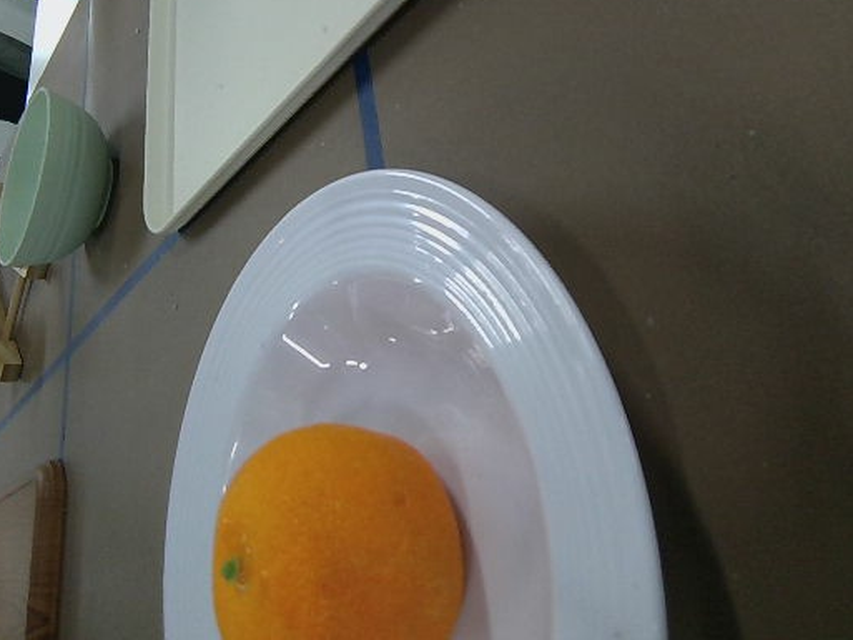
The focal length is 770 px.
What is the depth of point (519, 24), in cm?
24.3
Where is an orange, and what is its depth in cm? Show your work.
Position in the image: (336, 539)
Opposite edges: (216, 531), (459, 531)
Size in pixels = 459 − 216 = 243 px
Physical size ≈ 6.5 cm
Depth = focal length × physical size ÷ size in pixels = 770 × 6.5 ÷ 243 = 20.6 cm
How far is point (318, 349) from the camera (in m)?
0.263
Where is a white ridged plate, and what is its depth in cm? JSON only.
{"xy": [396, 308], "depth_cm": 23.1}
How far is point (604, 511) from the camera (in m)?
0.150
